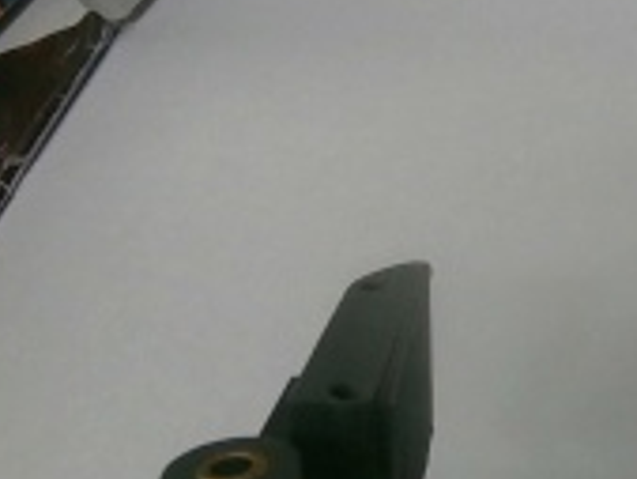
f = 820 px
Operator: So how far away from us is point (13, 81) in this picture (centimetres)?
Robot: 34.1 cm
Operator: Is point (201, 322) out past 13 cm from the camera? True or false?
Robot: true
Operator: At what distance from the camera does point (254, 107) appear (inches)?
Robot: 9.3 in
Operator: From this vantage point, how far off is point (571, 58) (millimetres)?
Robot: 173 mm
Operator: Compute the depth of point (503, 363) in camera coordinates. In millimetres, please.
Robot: 138 mm
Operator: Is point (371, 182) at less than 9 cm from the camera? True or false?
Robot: false
